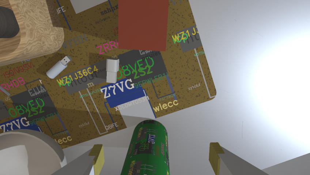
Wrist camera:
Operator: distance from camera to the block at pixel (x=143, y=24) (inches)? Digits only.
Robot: 7.3
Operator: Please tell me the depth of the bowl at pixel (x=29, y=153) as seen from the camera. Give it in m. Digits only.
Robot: 0.306
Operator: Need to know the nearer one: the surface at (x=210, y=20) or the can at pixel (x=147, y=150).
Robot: can at pixel (x=147, y=150)
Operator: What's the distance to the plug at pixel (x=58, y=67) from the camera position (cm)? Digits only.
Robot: 26.0
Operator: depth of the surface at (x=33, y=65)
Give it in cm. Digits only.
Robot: 27.3
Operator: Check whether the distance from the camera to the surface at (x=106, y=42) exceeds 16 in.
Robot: no
